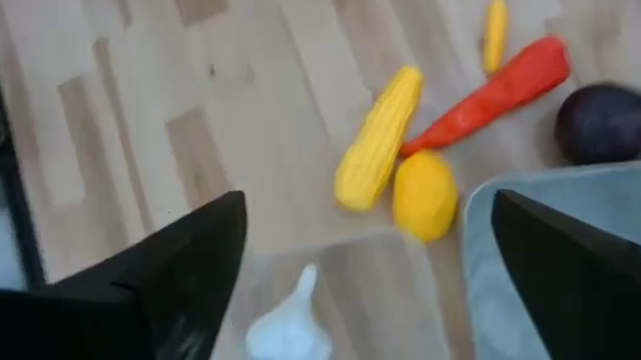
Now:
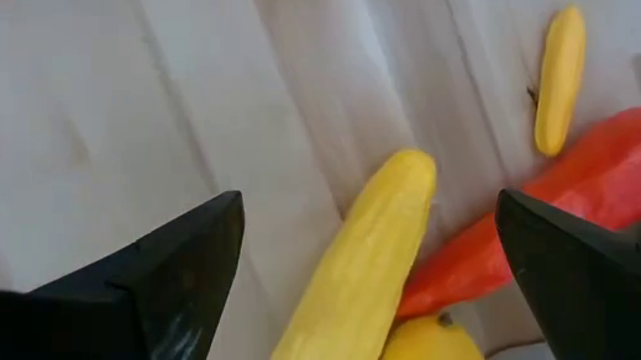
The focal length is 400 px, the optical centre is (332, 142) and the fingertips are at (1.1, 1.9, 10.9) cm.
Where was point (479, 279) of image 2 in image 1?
[447, 129]
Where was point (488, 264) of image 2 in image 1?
[452, 122]
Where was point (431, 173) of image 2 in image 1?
[420, 76]
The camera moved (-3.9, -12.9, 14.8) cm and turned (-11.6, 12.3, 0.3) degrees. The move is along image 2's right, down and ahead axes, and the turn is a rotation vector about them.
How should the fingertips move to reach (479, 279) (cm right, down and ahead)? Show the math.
Match in image 1: (447, 129)
Lens distortion: small
With the camera's turn undone = (447, 129) rotated by (11.6, -12.3, -0.3) degrees = (359, 48)
Shift in y = 48 - 279 = -231 px
Pixels from centre = 48 - 142 = -94 px
Depth = (focal length × move down - pixels from centre × move ahead) / shift = (400 × (-12.9) - (-94) × 14.8) / (-231) = (-5160 - (-1391.2)) / (-231) = -3768.8 / (-231) = 16.3 cm
Right of the camera = (x - centre x) × depth / focal length = (479 - 332) × 16.3 / 400 = 6.0 cm
Down from the camera = (y - centre y) × depth / focal length = (279 - 142) × 16.3 / 400 = 5.6 cm
From the fingertips = (right, down, depth) - fingertips = (6.0, 5.6, 16.3) - (1.1, 1.9, 10.9) = (4.9, 3.7, 5.4) cm
If I closed now, would that point be between the fingertips? no
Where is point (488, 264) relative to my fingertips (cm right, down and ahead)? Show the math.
Match in image 1: (452, 122)
Lens distortion: small
With the camera's turn undone = (452, 122) rotated by (11.6, -12.3, -0.3) degrees = (364, 41)
Shift in y = 41 - 264 = -223 px
Pixels from centre = 41 - 142 = -101 px
Depth = (focal length × move down - pixels from centre × move ahead) / shift = (400 × (-12.9) - (-101) × 14.8) / (-223) = (-5160 - (-1494.8)) / (-223) = -3665.2 / (-223) = 16.4 cm
Right of the camera = (x - centre x) × depth / focal length = (488 - 332) × 16.4 / 400 = 6.4 cm
Down from the camera = (y - centre y) × depth / focal length = (264 - 142) × 16.4 / 400 = 5.0 cm
From the fingertips = (right, down, depth) - fingertips = (6.4, 5.0, 16.4) - (1.1, 1.9, 10.9) = (5.3, 3.1, 5.5) cm
If I closed now, would that point be between the fingertips? no
